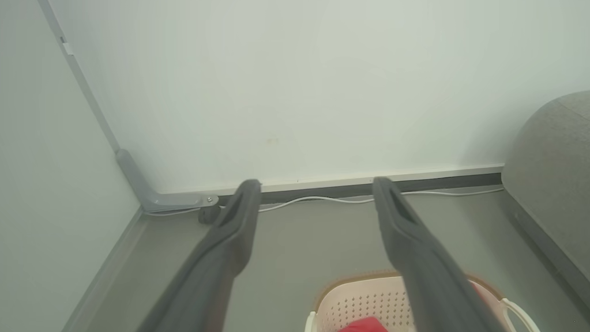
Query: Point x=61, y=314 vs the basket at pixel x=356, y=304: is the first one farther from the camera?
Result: Yes.
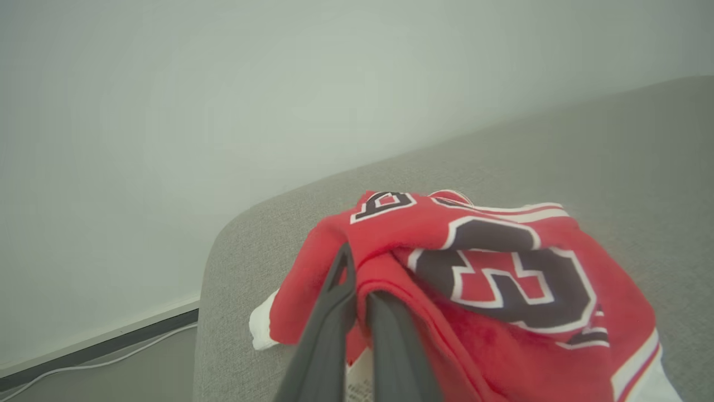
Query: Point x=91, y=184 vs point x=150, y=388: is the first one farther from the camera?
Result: No.
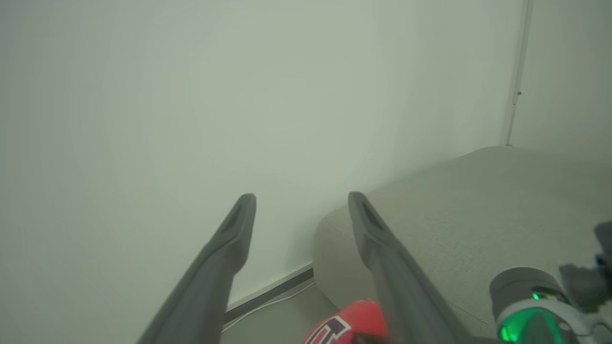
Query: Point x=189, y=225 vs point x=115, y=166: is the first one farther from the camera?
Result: Yes.
